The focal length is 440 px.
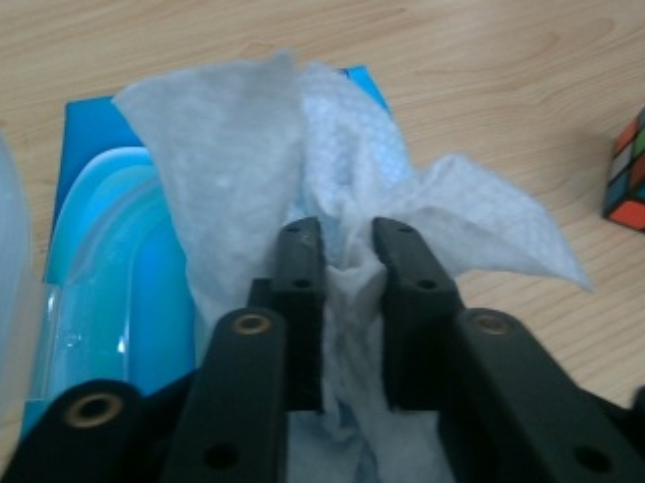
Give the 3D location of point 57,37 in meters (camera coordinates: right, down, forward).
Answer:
(-0.167, -0.129, 0.266)

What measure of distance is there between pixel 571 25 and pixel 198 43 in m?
0.235

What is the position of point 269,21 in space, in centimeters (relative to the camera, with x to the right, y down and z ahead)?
(-3.4, -14.1, 27.7)

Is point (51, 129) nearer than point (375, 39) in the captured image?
Yes

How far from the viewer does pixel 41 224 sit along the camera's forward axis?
198 millimetres

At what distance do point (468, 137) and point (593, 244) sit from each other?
3.08 inches

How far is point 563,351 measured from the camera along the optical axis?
0.580 feet

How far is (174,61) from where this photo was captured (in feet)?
0.841

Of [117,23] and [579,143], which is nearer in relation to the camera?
[579,143]

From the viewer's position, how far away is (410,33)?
0.274m

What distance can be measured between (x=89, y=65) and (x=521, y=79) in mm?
253

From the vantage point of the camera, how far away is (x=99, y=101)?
0.479 ft

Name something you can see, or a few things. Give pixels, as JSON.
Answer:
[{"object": "white wipe", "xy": [281, 151]}]

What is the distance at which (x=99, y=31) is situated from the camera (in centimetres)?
26.9

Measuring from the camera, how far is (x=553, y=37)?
27.5 cm

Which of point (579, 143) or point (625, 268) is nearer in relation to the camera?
point (625, 268)

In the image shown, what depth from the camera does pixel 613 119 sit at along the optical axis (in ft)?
0.790

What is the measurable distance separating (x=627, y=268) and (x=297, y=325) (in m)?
0.182
